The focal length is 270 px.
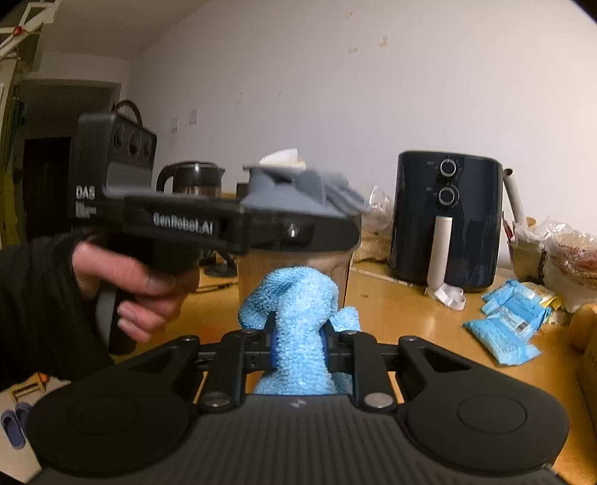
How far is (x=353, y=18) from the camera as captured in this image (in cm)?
89.7

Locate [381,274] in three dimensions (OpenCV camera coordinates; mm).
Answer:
(203, 54, 649)

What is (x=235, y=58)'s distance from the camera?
129.9cm

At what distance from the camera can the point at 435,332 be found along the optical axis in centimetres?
36.9

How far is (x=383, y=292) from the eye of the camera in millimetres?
537

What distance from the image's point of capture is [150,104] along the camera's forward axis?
6.123 ft

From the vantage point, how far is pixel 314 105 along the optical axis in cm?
110.4

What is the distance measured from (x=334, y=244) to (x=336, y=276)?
1.35 inches

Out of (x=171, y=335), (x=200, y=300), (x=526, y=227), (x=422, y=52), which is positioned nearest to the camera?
(x=171, y=335)

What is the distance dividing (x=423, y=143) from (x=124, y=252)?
1.01m

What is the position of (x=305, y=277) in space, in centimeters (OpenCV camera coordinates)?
(0.4, 1.1, 12.5)

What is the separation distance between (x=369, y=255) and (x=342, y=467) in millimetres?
762

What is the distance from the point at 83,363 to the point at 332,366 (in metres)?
0.20

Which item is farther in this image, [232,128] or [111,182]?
[232,128]

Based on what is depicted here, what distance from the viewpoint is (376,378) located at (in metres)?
0.07

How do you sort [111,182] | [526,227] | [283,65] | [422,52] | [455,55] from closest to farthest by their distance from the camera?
[111,182]
[526,227]
[455,55]
[422,52]
[283,65]

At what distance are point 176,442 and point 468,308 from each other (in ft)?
1.76

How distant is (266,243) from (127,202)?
0.259 ft

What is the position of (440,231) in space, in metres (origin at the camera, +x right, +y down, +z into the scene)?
(0.266, -0.039, 0.468)

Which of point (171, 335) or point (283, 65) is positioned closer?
point (171, 335)

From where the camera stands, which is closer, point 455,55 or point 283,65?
point 455,55

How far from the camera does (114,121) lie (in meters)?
0.13

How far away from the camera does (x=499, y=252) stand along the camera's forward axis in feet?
2.45
